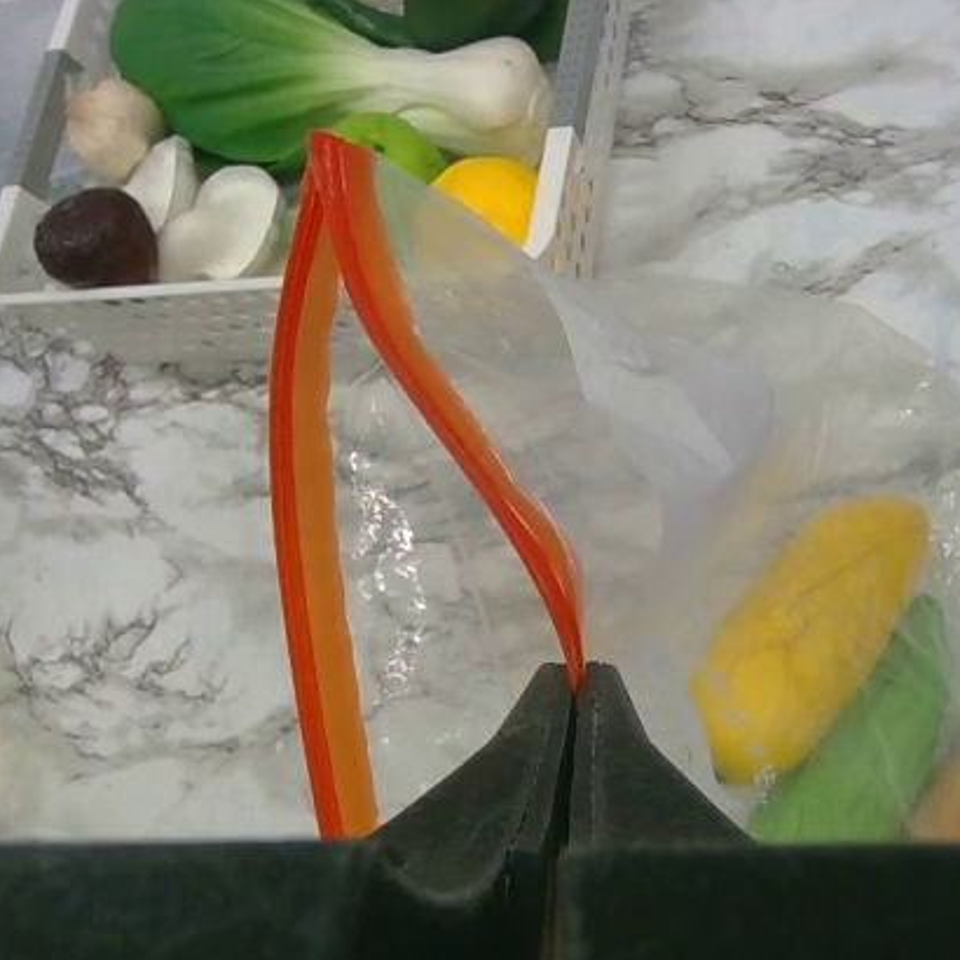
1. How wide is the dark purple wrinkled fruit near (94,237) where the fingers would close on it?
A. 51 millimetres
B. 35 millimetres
A.
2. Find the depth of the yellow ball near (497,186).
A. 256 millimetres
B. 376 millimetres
B.
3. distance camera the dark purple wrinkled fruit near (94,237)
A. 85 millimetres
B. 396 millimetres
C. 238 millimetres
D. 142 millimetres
B.
